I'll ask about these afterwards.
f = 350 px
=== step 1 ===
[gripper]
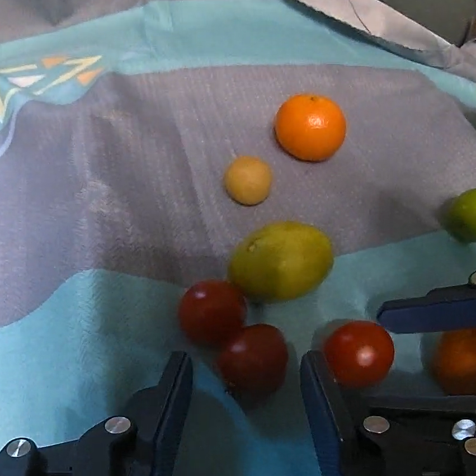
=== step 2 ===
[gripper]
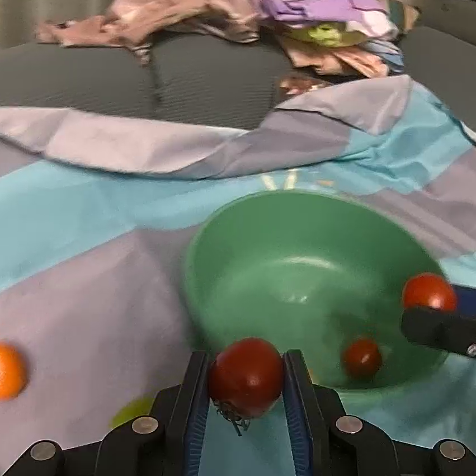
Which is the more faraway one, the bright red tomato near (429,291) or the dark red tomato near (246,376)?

The bright red tomato

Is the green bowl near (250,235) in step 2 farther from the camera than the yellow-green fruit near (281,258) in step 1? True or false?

True

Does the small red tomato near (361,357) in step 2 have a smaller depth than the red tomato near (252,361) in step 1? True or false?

False

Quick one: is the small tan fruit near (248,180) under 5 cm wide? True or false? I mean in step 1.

True

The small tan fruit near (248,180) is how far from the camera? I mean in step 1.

17.4 cm

